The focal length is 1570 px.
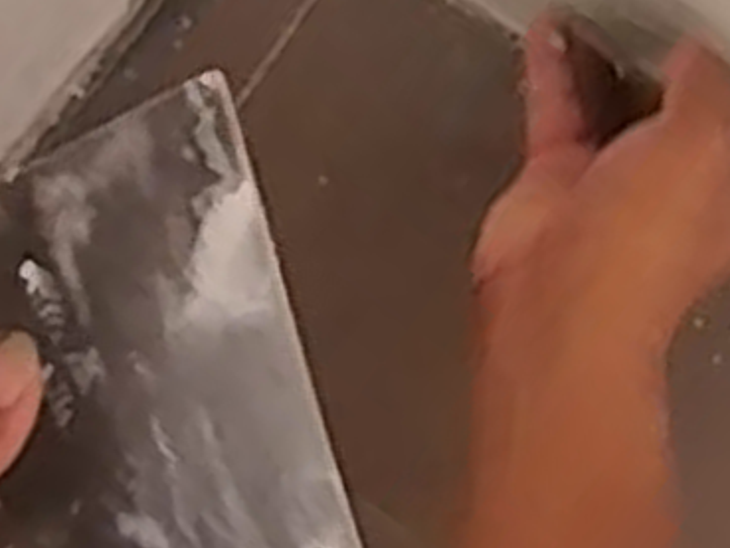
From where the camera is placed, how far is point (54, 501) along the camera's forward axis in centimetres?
43.5

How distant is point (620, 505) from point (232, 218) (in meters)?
0.135

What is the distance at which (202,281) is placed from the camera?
1.361 feet

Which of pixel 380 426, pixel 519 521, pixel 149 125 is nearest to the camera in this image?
pixel 149 125

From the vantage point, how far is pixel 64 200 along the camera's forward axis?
1.341 ft

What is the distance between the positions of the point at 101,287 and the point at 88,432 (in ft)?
0.139

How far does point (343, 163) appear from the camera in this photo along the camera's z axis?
0.646m

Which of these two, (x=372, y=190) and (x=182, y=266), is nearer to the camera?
(x=182, y=266)

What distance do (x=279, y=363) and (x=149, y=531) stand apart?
65mm

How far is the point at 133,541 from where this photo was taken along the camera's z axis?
17.25 inches

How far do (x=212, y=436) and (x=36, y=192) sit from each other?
8.1cm

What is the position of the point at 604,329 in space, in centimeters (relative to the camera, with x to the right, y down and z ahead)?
(6.9, 1.6, 45.6)

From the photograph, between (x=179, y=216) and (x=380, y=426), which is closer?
(x=179, y=216)

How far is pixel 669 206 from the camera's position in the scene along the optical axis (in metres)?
0.472

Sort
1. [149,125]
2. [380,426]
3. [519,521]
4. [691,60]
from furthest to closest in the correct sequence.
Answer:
[380,426], [691,60], [519,521], [149,125]

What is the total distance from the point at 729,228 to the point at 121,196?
0.194 meters

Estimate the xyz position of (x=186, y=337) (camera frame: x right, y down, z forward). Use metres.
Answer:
(-0.048, 0.017, 0.419)

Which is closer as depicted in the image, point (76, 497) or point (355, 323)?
point (76, 497)

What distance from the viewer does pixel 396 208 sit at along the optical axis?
25.59 inches

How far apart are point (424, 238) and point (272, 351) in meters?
0.244

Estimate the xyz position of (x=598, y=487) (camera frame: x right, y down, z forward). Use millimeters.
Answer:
(65, 60, 442)

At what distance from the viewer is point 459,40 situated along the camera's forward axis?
2.191 feet

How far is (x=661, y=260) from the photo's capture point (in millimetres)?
465
